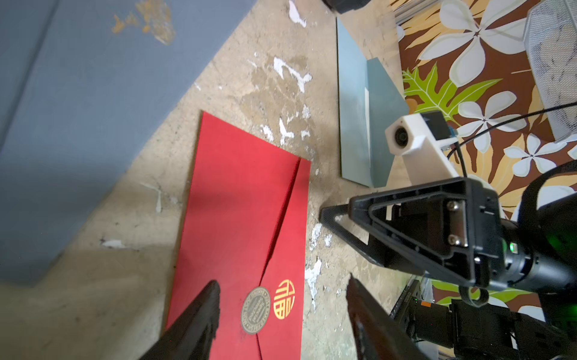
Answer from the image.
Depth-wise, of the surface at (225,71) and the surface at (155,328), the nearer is the surface at (155,328).
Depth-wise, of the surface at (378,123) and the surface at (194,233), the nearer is the surface at (194,233).
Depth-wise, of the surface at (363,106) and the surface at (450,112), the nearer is the surface at (363,106).
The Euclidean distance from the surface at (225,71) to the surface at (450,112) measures 723 mm.
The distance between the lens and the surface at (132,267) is 92 mm.
